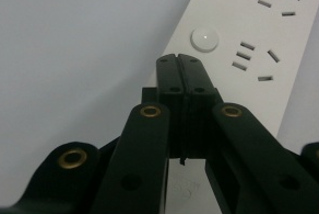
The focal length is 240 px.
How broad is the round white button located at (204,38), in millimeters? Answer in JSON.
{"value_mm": 15}
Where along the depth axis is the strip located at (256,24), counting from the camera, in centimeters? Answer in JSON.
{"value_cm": 13.1}
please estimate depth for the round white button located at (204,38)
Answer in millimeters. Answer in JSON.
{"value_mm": 127}
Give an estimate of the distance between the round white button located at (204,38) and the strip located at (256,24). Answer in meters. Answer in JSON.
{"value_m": 0.031}
